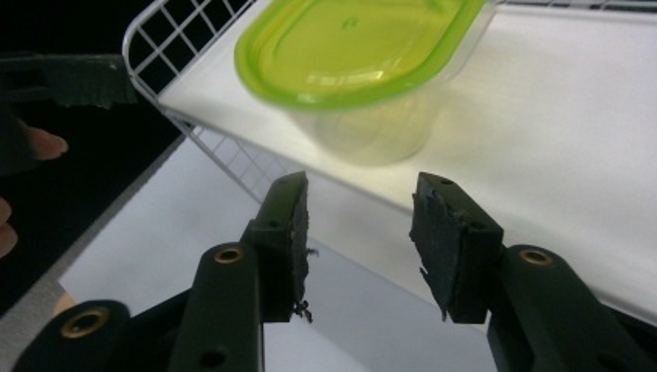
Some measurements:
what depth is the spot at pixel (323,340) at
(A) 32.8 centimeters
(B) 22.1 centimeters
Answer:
A
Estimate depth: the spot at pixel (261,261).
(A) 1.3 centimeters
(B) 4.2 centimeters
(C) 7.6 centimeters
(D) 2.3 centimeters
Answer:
C
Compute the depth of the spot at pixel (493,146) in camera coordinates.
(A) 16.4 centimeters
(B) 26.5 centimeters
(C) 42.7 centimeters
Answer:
A
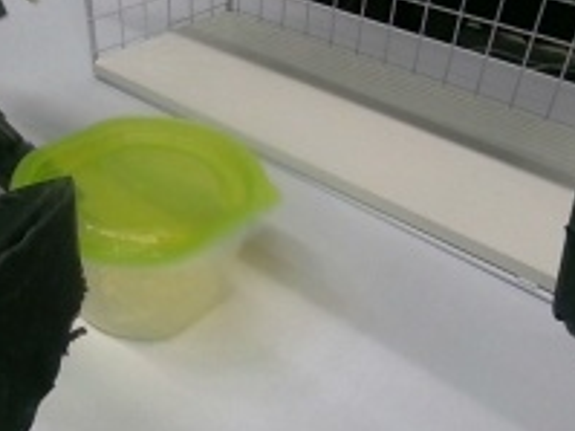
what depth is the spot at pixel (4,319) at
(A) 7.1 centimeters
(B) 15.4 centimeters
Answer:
A
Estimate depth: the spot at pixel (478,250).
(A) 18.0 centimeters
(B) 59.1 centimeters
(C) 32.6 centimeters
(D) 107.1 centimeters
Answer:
C
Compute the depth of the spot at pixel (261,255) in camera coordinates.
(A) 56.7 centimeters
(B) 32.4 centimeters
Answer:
B
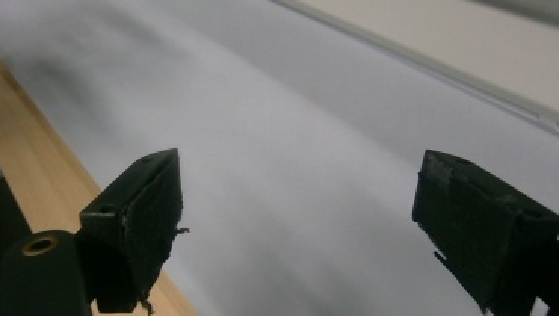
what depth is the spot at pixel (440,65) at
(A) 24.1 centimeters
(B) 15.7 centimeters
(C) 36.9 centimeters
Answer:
A
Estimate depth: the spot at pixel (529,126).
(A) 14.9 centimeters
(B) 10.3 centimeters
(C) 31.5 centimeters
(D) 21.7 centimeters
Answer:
D
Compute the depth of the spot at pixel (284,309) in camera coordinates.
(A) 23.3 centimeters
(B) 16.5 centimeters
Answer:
B
